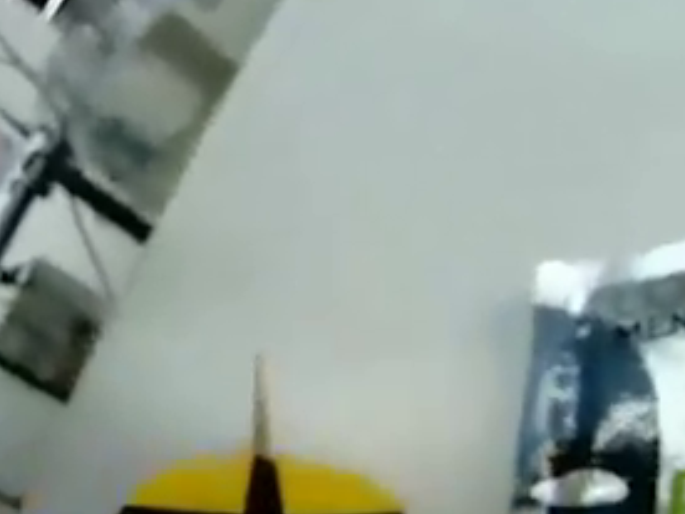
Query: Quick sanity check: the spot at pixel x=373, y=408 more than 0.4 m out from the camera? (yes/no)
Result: No
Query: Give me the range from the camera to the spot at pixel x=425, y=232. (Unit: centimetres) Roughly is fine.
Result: 22 cm
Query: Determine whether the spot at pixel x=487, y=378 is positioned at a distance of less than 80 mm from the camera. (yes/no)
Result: No
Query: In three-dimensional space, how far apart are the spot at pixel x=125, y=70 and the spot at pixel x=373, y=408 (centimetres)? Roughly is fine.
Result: 338 cm
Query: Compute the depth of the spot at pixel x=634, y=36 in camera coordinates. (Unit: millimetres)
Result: 184 mm
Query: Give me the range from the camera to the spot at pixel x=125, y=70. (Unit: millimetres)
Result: 3009 mm
